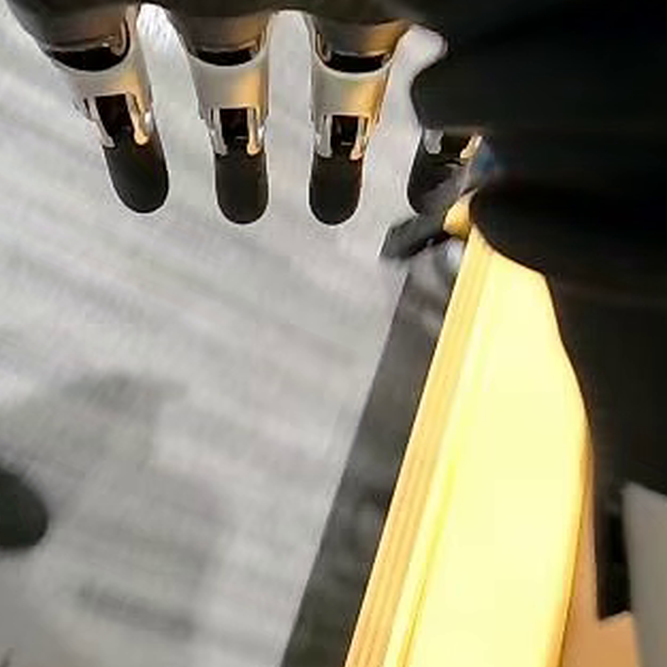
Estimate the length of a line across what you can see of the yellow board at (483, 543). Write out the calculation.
Actual size ≈ 16.1 cm
Endpoints: (388, 515), (572, 569)
Size in pixels = √((572 - 388)² + (569 - 515)²) = 192 px
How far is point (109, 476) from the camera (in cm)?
57.2
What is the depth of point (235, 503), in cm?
62.0
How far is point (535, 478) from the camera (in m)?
0.540
